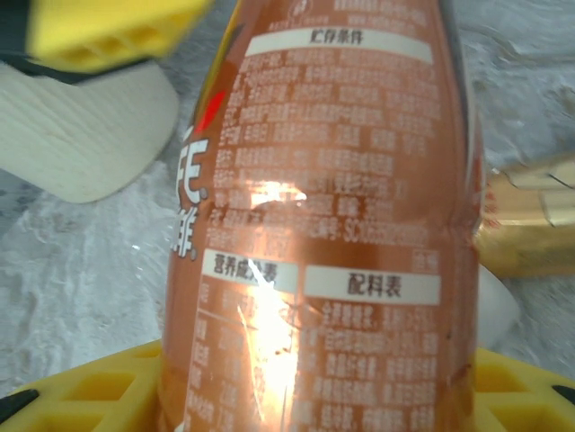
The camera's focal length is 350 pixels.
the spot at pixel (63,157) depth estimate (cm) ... 37
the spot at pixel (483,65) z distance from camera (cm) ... 33
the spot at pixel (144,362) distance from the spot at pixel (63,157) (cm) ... 38
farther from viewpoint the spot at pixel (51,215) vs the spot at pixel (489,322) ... spot at pixel (51,215)
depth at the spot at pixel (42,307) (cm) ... 38
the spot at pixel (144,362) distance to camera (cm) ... 7
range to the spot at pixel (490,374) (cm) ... 7
